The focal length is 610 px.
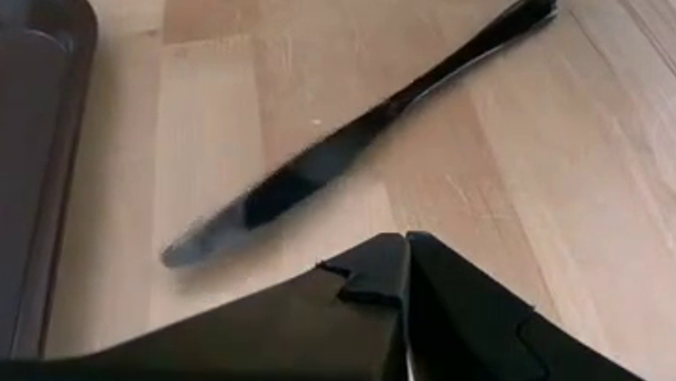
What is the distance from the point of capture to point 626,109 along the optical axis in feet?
0.875

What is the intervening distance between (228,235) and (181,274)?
2.3cm

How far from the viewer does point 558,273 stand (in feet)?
0.726

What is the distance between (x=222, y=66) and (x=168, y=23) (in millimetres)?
50

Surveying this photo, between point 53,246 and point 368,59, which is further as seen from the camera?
point 368,59

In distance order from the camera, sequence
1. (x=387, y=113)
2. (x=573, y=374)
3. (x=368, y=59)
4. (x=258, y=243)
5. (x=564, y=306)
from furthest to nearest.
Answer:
(x=368, y=59), (x=387, y=113), (x=258, y=243), (x=564, y=306), (x=573, y=374)

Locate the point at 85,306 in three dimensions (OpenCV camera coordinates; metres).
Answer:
(-0.092, 0.042, 0.222)

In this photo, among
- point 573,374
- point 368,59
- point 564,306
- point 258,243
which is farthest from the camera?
point 368,59

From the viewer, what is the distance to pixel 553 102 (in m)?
0.271

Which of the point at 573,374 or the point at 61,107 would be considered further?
the point at 61,107

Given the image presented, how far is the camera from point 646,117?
0.264 metres

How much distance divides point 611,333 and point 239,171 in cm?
15.3

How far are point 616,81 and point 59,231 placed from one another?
0.245 m

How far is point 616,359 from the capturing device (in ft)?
0.663

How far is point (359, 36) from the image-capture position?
30.5 cm

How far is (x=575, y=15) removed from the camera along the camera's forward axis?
30.7cm

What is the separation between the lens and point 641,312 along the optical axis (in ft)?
0.693

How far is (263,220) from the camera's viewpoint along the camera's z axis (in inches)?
9.48

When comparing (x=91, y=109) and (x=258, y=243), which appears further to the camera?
(x=91, y=109)

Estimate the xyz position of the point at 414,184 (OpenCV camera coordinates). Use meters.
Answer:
(0.031, -0.003, 0.248)

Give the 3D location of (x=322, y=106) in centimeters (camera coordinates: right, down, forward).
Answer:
(-0.7, -3.9, 27.8)

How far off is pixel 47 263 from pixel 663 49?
28.4cm

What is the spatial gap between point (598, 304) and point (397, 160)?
9.4 centimetres
